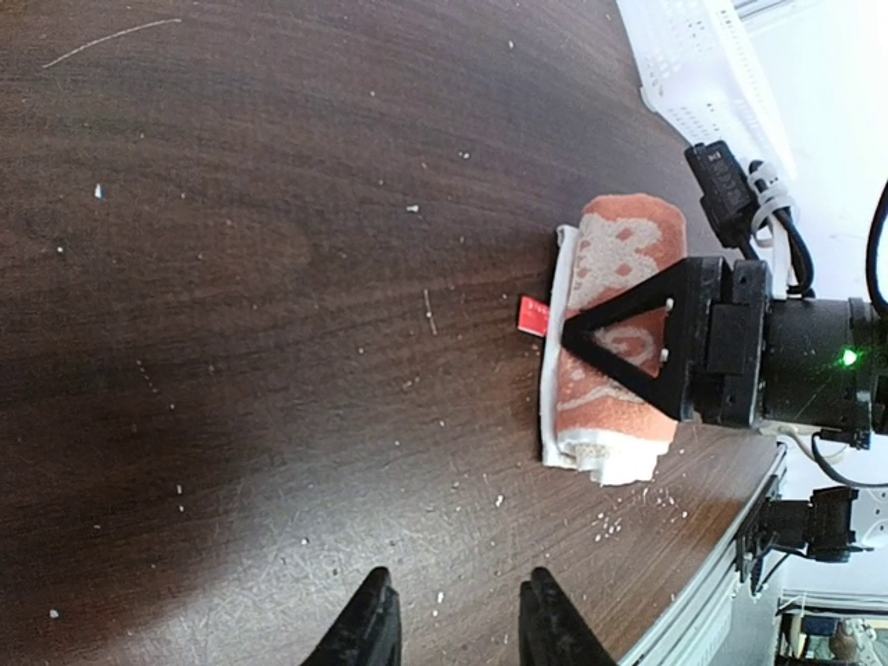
[request] Is the gripper more to the left than the red tag is?
a: Yes
b: No
[reply] a
[request] Calculate the end-effector-frame translation, excluding approach, that aligns the gripper with the basket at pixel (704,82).
a: left 21.2 cm, up 16.4 cm
b: left 21.2 cm, down 16.4 cm
c: right 21.2 cm, down 16.4 cm
d: right 21.2 cm, up 16.4 cm
[reply] d
[request] What forward distance along the tool axis separates the fingertips from the red tag?
a: 67.6 cm
b: 32.1 cm
c: 15.3 cm
[reply] c
[request] Distance the end effector must still advance to come level with the basket?
a: 32.9 cm
b: 111.4 cm
c: 60.5 cm
[reply] a
